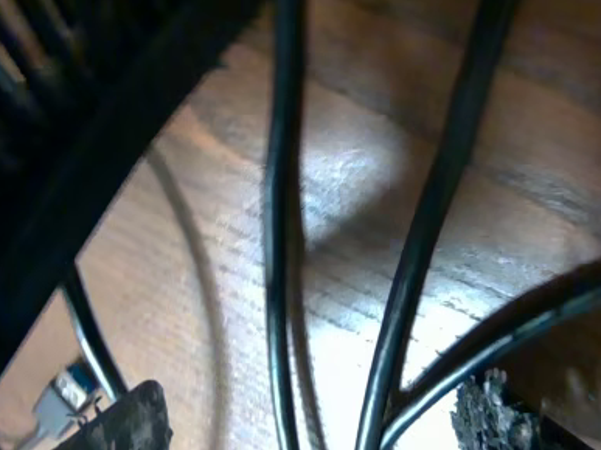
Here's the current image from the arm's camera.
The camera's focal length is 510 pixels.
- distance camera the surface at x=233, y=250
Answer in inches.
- The camera is 4.3 in from the surface at x=233, y=250.
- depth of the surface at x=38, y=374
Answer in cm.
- Close to 18.2 cm.
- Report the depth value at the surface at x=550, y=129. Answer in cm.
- The depth is 7.1 cm.
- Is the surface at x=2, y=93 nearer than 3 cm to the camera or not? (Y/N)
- N
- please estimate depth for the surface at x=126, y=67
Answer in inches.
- It's about 2.7 in away.
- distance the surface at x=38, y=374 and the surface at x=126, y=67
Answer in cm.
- I'd say 15.4 cm.
